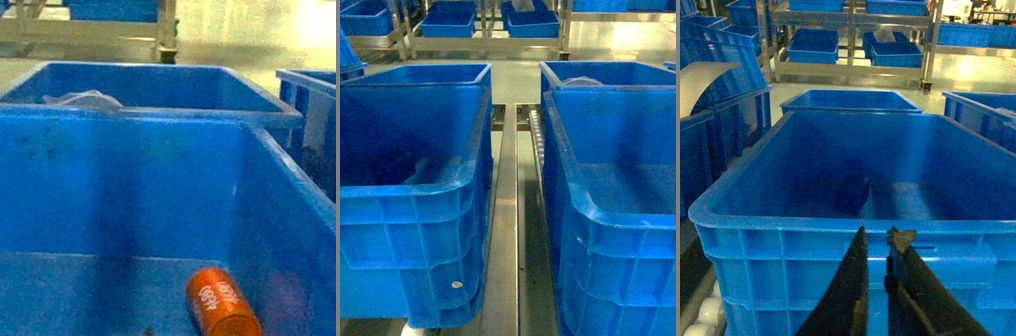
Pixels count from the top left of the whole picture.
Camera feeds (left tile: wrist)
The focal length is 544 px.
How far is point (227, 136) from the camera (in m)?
0.552
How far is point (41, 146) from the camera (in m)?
0.568
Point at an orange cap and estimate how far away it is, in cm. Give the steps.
Pixel: (223, 310)
Edges: (196, 324), (247, 303)
Apparent size = √((247 − 196)² + (324 − 303)²) = 55 px
True size ≈ 4.6 cm
Distance = focal length × true size ÷ apparent size = 544 × 4.6 ÷ 55 = 45.5 cm
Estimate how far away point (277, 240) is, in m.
0.399
